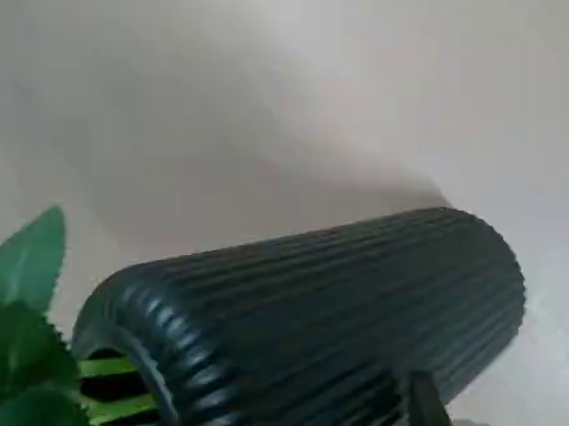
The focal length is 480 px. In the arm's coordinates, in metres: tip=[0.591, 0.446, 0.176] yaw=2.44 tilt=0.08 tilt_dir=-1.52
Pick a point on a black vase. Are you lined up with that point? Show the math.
Black vase: pixel (340, 339)
Spot straight below the gripper: (314, 385)
Offset right in the image ≈ 0.010 m
Offset up in the image ≈ 0.023 m
Image right, in the arm's axes = (cos(yaw), sin(yaw)) = (cos(2.44), sin(2.44)) = (-0.764, 0.645)
Image up, in the arm's axes = (-sin(yaw), cos(yaw)) = (-0.645, -0.764)
Move = offset right · image right + offset up · image up = 0.010 · (-0.764, 0.645) + 0.023 · (-0.645, -0.764) = (-0.022, -0.011) m
Goal = tip + move = (0.591, 0.446) + (-0.022, -0.011) = (0.569, 0.435) m
Distance to move = √((-0.022)² + (-0.011)²) = 0.025 m
Lined up (within 0.02 m)? 0.025 ≥ 0.02, so no
